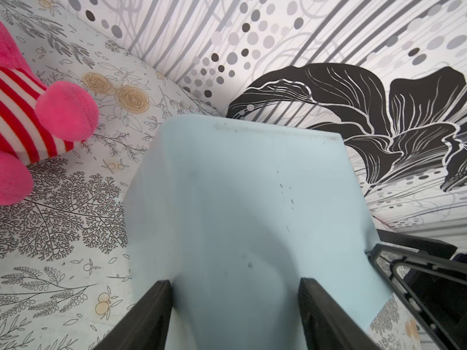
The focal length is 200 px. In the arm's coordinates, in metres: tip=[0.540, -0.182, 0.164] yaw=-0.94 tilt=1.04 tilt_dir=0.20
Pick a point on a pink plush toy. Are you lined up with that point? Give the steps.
Pink plush toy: at (17, 122)
Where the gripper would land if lowered straight down: (232, 287)
Gap right in the picture: about -0.121 m
Gap up in the picture: about 0.097 m
Picture right, in the arm's axes = (cos(yaw), sin(yaw)) = (cos(-0.94), sin(-0.94)) = (0.590, -0.808)
Picture up, in the arm's axes = (-sin(yaw), cos(yaw)) = (0.808, 0.590)
Move = gap right * picture right + gap up * picture up = -0.121 * (0.590, -0.808) + 0.097 * (0.808, 0.590) = (0.007, 0.155) m
New position = tip + move = (0.540, -0.182) + (0.007, 0.155) = (0.547, -0.027) m
Length of the move = sqrt(0.007^2 + 0.155^2) = 0.155 m
Lined up (within 0.02 m)? 0.155 >= 0.02, so no
